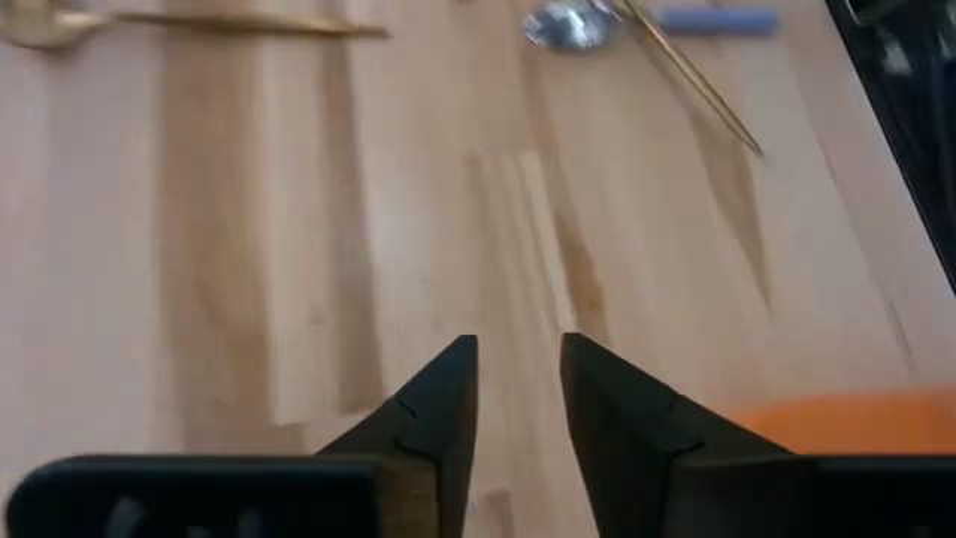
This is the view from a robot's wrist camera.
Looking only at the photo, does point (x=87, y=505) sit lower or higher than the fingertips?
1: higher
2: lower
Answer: 2
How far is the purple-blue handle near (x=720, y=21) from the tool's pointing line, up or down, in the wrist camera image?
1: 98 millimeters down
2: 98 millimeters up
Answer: 2
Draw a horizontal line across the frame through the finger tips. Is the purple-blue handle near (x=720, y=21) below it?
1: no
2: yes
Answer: 1
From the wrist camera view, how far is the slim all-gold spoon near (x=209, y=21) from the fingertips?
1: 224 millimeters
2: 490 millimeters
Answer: 1
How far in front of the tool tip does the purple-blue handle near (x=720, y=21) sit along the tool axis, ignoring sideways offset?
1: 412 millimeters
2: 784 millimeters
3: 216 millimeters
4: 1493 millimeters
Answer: 3
